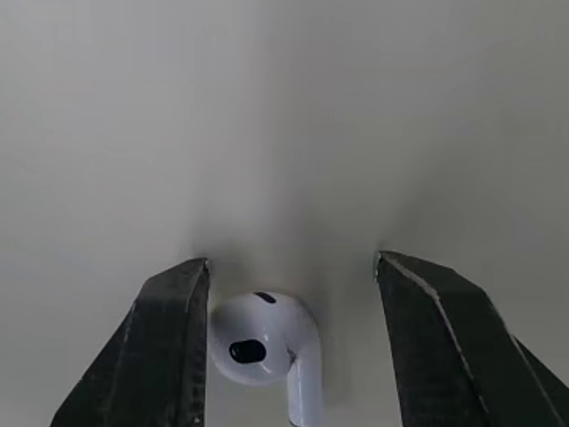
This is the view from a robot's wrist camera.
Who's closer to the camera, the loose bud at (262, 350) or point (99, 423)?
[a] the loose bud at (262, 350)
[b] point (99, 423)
[b]
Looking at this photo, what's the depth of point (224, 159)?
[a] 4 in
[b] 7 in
[a]
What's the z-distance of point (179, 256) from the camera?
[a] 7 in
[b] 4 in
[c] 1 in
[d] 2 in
[b]
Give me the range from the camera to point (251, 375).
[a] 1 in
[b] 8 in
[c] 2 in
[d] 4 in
[d]
